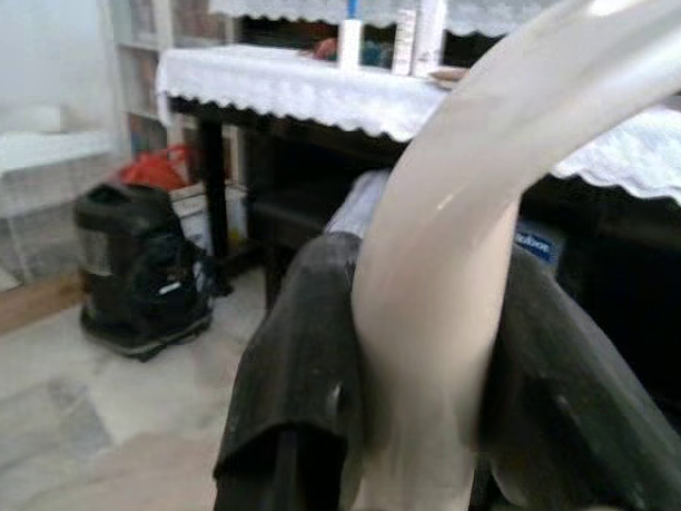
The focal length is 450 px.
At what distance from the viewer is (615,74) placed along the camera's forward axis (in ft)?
0.24

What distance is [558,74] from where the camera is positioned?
7.5 cm

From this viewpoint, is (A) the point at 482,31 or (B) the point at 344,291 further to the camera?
(A) the point at 482,31

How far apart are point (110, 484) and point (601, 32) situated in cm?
104.7

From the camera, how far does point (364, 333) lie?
2.50 inches

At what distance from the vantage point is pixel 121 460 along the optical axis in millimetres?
916

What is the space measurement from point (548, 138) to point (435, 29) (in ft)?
2.93

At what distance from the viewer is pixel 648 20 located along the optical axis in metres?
0.07

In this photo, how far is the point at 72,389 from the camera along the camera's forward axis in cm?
106.1

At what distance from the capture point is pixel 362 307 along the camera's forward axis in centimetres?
6.3

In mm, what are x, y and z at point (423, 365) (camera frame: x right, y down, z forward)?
(11, 15, 62)

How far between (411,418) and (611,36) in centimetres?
6.9

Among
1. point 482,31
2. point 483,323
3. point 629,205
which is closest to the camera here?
point 483,323

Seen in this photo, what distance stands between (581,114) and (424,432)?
58 millimetres

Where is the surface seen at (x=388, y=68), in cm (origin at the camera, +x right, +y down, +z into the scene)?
(10.5, -40.7, 97.6)

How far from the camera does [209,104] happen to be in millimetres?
1066

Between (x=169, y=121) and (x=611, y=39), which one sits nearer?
(x=611, y=39)

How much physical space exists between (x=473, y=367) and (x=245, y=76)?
3.345 feet

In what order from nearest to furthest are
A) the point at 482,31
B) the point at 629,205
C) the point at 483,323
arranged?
the point at 483,323
the point at 629,205
the point at 482,31

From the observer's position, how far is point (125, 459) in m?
0.92

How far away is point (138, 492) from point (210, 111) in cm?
81.4

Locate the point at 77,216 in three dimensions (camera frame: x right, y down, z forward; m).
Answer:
(-0.619, -0.092, 1.067)

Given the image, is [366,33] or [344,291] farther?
[366,33]
